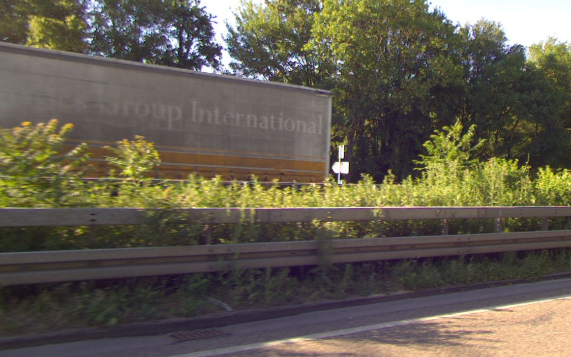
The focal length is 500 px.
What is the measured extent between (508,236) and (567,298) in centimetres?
176

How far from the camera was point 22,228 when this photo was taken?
5616 mm

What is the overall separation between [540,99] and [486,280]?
3382cm

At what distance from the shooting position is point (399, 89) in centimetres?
3492

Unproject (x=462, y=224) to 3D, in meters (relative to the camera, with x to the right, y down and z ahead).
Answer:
(3.16, 0.79, 8.70)

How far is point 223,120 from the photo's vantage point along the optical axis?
1429cm

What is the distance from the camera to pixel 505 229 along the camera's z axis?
8.74m

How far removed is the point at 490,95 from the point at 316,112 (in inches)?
1042

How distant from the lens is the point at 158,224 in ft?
18.7

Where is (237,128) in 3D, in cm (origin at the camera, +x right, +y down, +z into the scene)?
(-135, -137, 1448)

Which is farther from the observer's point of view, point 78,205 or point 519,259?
point 519,259

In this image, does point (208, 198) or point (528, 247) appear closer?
point (208, 198)

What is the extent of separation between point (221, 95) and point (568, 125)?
43552 millimetres

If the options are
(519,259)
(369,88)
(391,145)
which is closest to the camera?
(519,259)

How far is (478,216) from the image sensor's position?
889 cm

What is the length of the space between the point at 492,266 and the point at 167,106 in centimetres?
916

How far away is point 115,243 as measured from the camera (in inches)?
231

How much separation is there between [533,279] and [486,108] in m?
31.7

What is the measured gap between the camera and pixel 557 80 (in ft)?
136

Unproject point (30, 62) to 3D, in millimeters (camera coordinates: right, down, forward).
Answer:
(-5883, -2570, 12094)

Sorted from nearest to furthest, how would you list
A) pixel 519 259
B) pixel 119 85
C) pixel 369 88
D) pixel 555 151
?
pixel 519 259 → pixel 119 85 → pixel 369 88 → pixel 555 151

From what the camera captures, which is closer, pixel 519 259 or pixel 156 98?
pixel 519 259

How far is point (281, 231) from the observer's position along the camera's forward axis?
6836 millimetres
